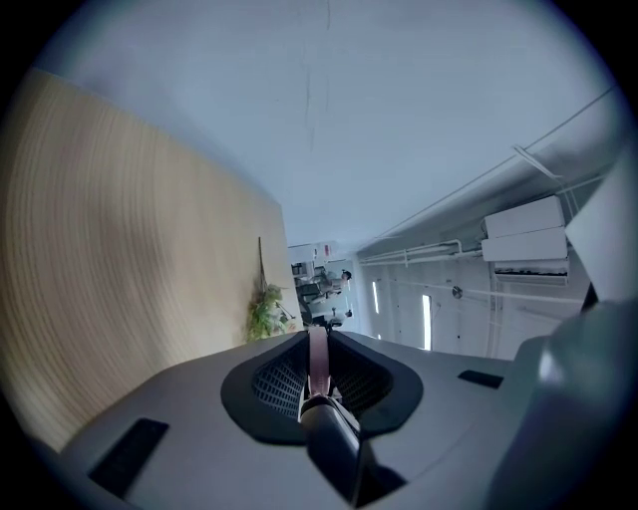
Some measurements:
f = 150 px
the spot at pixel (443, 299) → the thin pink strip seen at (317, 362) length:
157.3 in
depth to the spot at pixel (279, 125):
14.3 in
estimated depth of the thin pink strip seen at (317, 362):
3.7 in
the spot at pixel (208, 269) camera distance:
8.8 in
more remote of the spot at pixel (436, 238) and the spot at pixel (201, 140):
the spot at pixel (436, 238)
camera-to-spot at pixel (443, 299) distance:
107.7 in
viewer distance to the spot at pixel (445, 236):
93.3 in
